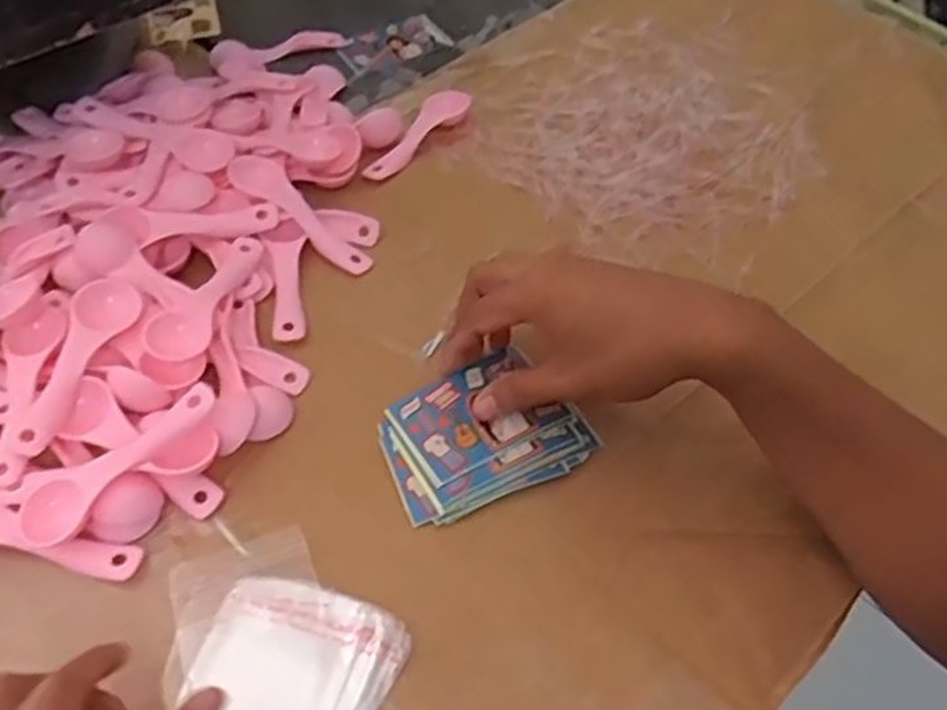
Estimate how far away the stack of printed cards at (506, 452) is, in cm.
44.8
